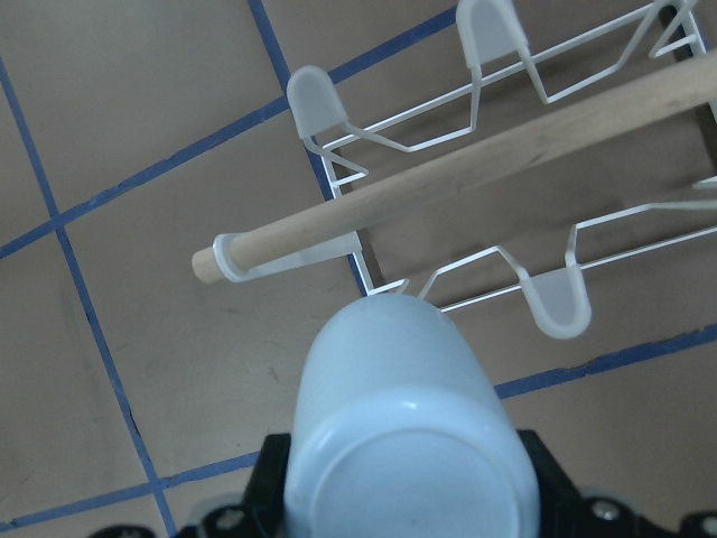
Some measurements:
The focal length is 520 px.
the surface at (25, 307) depth (from camera)	0.463 m
the surface at (141, 317)–the surface at (418, 309) distance	0.322 m
the surface at (141, 317) camera range	0.425 m
the surface at (134, 178) or the surface at (614, 446) nearer camera	the surface at (614, 446)
camera-to-surface at (103, 395) distance	0.445 m
